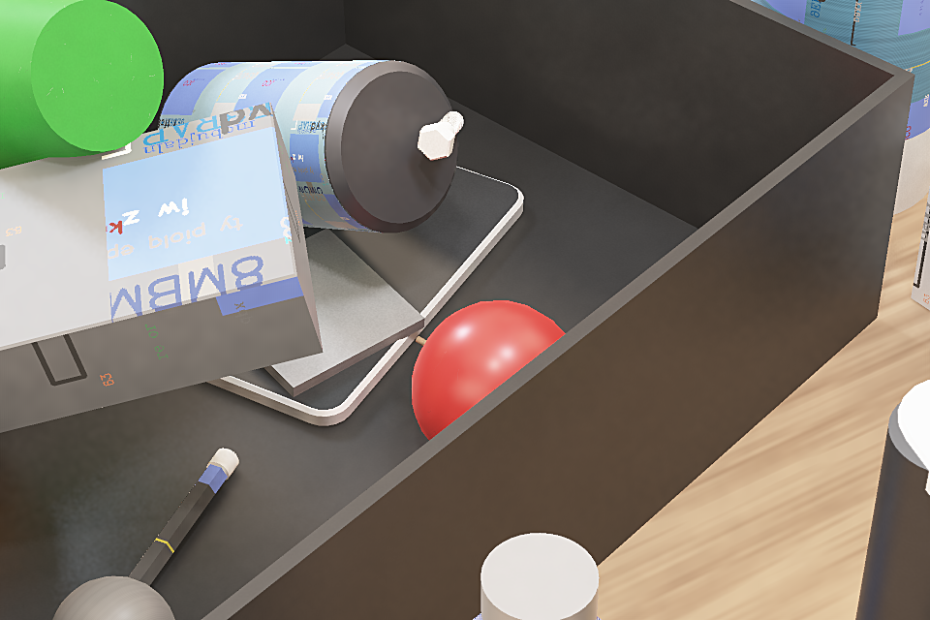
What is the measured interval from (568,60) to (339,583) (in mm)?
342

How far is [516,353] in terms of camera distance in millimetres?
772

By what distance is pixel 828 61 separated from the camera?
0.82 m

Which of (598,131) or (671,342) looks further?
(598,131)

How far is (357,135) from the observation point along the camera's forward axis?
2.675 feet

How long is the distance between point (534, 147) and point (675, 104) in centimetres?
9.3

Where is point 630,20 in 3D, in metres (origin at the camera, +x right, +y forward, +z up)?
(0.067, 0.882, 0.117)

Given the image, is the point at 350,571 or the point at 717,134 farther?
the point at 717,134

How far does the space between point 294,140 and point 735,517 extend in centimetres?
21.8

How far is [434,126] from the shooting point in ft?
2.69

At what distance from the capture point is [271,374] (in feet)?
2.75

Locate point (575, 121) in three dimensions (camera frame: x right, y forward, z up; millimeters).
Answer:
(48, 937, 81)

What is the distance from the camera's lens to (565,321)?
0.88 meters

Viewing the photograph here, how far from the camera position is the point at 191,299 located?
692 millimetres

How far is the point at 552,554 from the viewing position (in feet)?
1.83

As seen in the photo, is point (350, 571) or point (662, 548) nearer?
point (350, 571)

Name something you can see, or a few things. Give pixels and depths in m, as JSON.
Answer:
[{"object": "bolt", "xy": [440, 137], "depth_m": 0.818}]

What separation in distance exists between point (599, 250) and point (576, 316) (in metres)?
0.04
